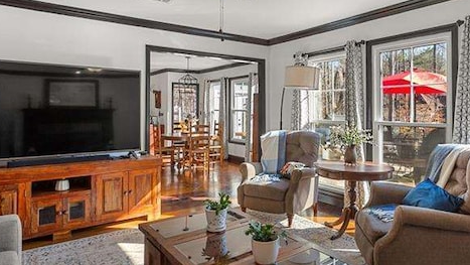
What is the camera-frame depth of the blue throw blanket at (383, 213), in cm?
272.4
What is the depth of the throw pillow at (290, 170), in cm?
396.9
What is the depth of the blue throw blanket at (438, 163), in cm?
292.4
